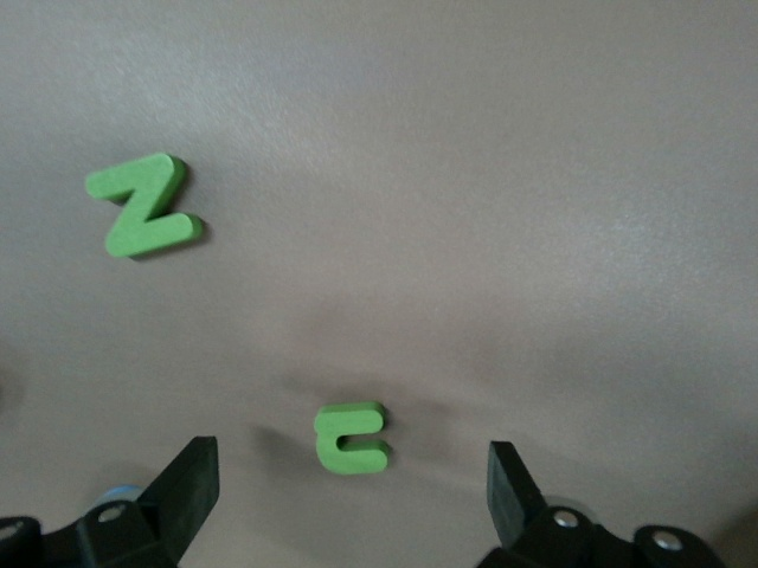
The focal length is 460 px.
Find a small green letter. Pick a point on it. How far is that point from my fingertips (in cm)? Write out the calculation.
Where the fingertips would meet: pixel (353, 462), depth ≈ 16.4 cm
Small green letter: pixel (344, 456), depth ≈ 16.1 cm
Forward = object depth − fingertip depth = 16.1 − 16.4 = -0.3 cm
Right of the fingertips ≈ -0.3 cm
Down from the fingertips ≈ -0.3 cm
Total distance = √(forward² + right² + down²) = √((-0.3)² + (-0.3)² + (-0.3)²) = 0.5 cm
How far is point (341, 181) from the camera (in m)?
0.156
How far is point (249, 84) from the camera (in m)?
0.153
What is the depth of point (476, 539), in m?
0.171
